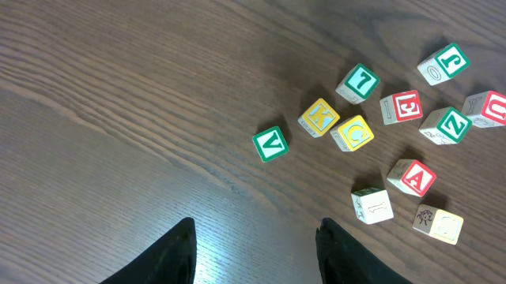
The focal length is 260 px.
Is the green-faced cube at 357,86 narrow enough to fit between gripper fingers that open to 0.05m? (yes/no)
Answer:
Yes.
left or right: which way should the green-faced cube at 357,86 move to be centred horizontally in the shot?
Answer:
left
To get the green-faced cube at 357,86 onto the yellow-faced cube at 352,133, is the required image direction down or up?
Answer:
down
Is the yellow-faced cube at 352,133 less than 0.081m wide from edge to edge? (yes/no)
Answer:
Yes.
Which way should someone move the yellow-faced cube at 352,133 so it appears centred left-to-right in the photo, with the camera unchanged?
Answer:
left
